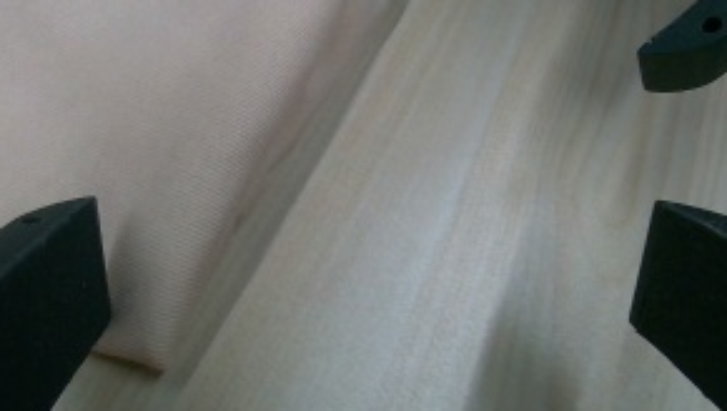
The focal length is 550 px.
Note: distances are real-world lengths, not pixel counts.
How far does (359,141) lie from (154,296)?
5.8cm

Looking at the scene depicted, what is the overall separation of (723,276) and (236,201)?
7.2cm

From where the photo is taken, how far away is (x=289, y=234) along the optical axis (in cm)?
11.2

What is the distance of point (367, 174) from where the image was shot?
0.399 feet

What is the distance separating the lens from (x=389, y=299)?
111 millimetres

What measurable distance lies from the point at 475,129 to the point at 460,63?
0.064ft

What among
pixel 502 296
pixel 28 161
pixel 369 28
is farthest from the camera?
pixel 369 28

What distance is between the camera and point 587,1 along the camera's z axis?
162 mm

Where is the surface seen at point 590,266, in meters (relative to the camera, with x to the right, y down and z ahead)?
(0.050, 0.013, 0.125)

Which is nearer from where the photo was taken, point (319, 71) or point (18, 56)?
point (18, 56)

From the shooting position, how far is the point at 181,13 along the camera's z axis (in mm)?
111

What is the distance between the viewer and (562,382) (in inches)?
4.43

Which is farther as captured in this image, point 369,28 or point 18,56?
point 369,28

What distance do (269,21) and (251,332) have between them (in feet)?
0.201

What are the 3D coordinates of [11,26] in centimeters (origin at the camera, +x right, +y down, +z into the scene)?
(-7.0, -3.6, 10.1)

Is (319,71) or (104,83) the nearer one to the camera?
(104,83)

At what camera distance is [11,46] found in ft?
0.327

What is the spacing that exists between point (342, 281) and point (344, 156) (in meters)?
0.029

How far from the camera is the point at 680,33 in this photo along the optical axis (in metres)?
0.106

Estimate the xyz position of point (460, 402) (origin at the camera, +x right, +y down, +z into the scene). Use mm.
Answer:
(18, 37, 106)

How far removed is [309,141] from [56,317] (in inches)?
2.62

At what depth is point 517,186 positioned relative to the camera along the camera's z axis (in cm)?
12.9

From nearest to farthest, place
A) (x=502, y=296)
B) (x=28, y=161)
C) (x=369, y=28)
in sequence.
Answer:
(x=28, y=161) < (x=502, y=296) < (x=369, y=28)
